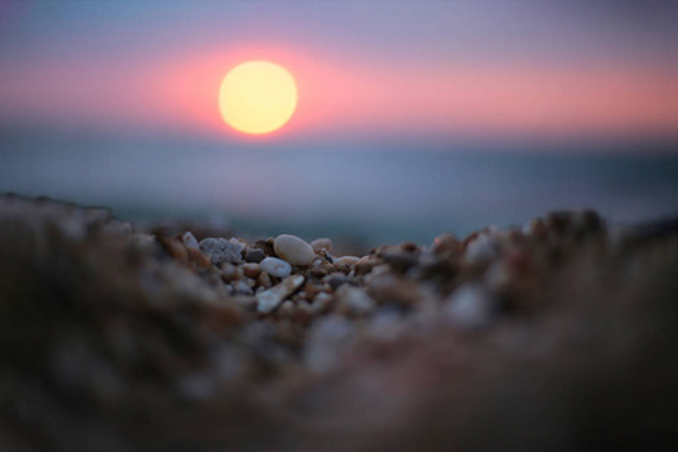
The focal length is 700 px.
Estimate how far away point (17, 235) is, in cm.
14.6
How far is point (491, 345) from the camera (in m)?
0.127
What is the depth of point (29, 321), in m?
0.131
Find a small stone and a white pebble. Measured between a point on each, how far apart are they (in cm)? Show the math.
Small stone: at (277, 293), depth ≈ 18.3 cm
White pebble: at (222, 250), depth ≈ 20.3 cm
Difference across the image ≈ 2.1 cm
Depth difference = 20.3 - 18.3 = 2.0 cm
Straight-line distance = √(difference across the image² + depth difference²) = √(2.1² + 2.0²) = 2.9 cm
